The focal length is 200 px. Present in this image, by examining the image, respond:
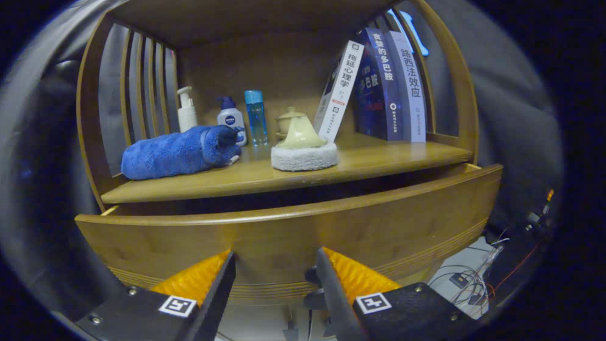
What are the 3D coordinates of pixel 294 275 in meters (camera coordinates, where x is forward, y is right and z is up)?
(0.142, -0.004, -0.099)

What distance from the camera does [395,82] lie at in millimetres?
306

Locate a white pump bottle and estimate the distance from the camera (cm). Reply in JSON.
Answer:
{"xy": [186, 110], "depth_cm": 36.8}

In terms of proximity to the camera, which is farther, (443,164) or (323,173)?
(443,164)

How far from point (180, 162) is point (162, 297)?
200 mm

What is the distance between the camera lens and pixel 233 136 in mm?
324

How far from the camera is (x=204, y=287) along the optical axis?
80 millimetres

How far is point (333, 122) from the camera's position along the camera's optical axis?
359mm

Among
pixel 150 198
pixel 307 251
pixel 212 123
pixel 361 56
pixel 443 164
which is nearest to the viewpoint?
pixel 307 251

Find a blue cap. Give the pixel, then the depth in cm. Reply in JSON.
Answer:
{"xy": [228, 103], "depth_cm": 40.6}

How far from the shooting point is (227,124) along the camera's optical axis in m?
0.414

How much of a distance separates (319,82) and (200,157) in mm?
407

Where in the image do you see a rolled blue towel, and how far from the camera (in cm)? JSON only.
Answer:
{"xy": [178, 152], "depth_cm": 21.0}

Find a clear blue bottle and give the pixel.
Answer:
(256, 116)

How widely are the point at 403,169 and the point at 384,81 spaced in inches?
8.51

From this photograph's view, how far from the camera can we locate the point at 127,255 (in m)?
0.119

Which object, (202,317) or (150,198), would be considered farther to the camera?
(150,198)

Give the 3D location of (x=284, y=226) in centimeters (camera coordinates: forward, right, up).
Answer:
(13.3, -1.2, -4.4)

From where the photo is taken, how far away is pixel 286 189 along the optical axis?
0.604 ft

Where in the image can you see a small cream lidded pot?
(289, 121)

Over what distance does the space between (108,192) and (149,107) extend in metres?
0.218

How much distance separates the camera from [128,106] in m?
0.219
